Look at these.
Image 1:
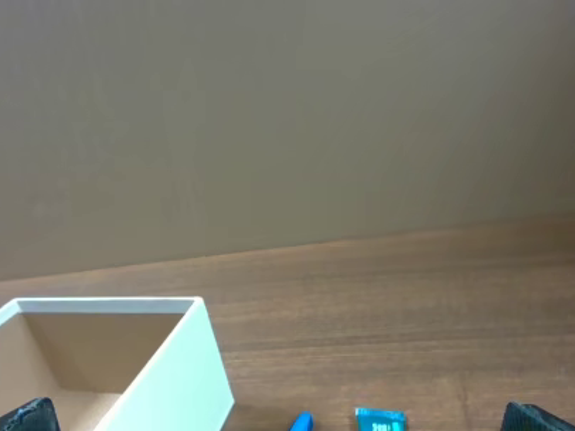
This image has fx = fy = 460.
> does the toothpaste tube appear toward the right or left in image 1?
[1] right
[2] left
[1] right
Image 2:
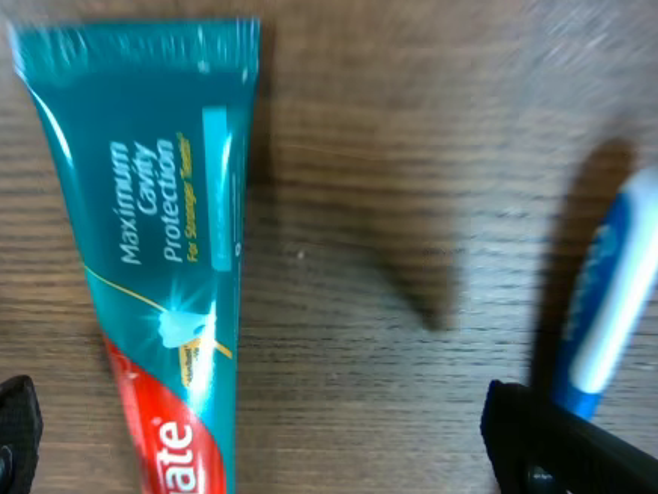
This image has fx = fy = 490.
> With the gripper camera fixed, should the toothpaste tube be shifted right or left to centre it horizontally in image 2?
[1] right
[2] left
[1] right
